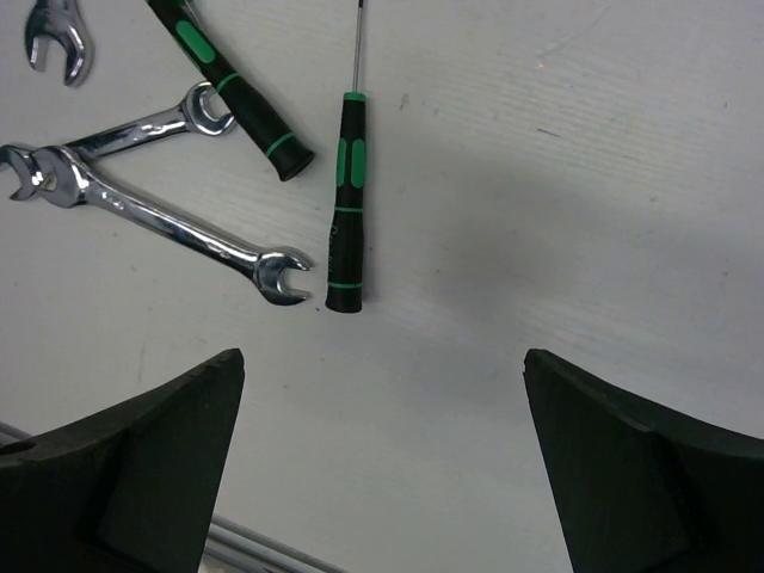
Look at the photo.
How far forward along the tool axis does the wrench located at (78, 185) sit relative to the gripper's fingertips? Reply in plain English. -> The wrench located at (78, 185) lies ahead of the gripper tips, along the gripper axis, by 0.124 meters.
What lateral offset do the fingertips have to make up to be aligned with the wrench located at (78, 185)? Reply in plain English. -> The left-right offset of the wrench located at (78, 185) with respect to the end effector is 0.160 meters to the left.
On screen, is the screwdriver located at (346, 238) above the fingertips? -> Yes.
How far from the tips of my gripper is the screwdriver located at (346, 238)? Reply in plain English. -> Measured from the fingertips, the screwdriver located at (346, 238) is 0.080 meters away.
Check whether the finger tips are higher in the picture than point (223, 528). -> Yes.
